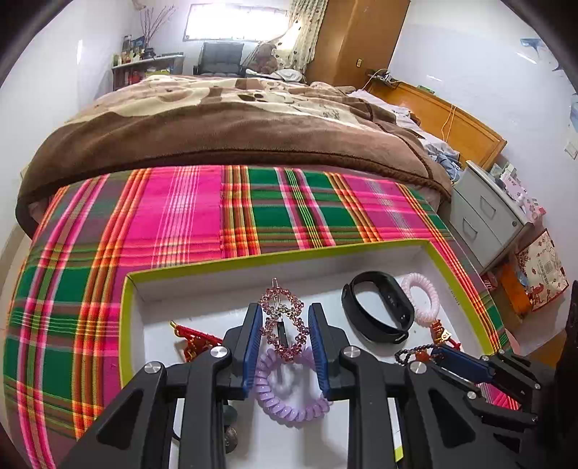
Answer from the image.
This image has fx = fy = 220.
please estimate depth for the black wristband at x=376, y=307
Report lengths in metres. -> 0.176 metres
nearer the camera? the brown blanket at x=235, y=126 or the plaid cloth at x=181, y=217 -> the plaid cloth
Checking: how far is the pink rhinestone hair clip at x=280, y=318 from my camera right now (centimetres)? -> 13.1 centimetres
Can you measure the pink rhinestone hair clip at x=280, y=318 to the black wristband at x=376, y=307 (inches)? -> 3.6 inches
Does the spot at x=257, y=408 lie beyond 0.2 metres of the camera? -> no
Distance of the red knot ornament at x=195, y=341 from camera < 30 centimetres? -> yes
